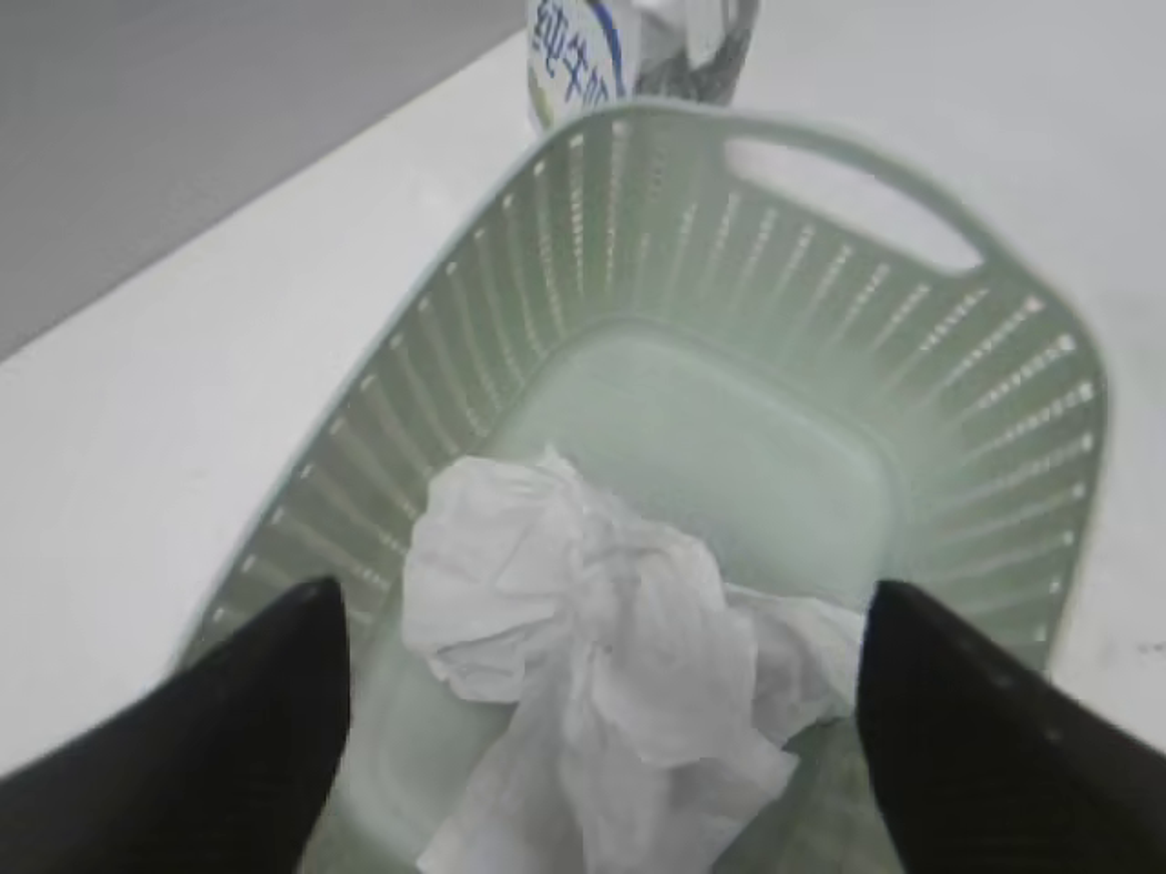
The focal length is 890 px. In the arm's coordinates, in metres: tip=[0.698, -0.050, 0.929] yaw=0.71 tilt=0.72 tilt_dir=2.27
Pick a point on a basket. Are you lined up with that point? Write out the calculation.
Basket: pixel (857, 414)
Spot straight below the gripper: (583, 698)
Gap right in the picture ~ 0.098 m
Gap up in the picture ~ 0.098 m
Picture right, in the arm's axes = (cos(yaw), sin(yaw)) = (cos(0.71), sin(0.71)) = (0.758, 0.652)
Picture up, in the arm's axes = (-sin(yaw), cos(yaw)) = (-0.652, 0.758)
Move = gap right * picture right + gap up * picture up = 0.098 * (0.758, 0.652) + 0.098 * (-0.652, 0.758) = (0.010, 0.138) m
Goal = tip + move = (0.698, -0.050) + (0.010, 0.138) = (0.708, 0.088) m
Length of the move = sqrt(0.010**2 + 0.138**2) = 0.138 m
Lined up (within 0.02 m)? 0.138 >= 0.02, so no
